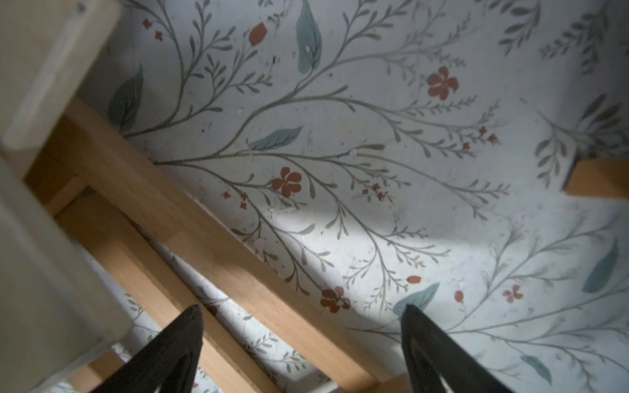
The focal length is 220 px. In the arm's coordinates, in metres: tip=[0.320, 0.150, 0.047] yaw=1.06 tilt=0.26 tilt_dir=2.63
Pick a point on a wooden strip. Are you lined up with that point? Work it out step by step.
Wooden strip: at (147, 283)
Going straight down, the gripper lands at: (306, 268)
Error right in the picture ≈ -0.085 m
Error up in the picture ≈ 0.000 m
Picture right, in the arm's axes = (cos(yaw), sin(yaw)) = (cos(1.06), sin(1.06)) = (0.489, 0.872)
Picture up, in the arm's axes = (-sin(yaw), cos(yaw)) = (-0.872, 0.489)
Move = error right × picture right + error up × picture up = -0.085 × (0.489, 0.872) + 0.000 × (-0.872, 0.489) = (-0.042, -0.074) m
Target = tip + move = (0.320, 0.150) + (-0.042, -0.074) = (0.278, 0.076) m
Distance to move = √((-0.042)² + (-0.074)²) = 0.085 m
Lined up (within 0.02 m)? 0.085 ≥ 0.02, so no
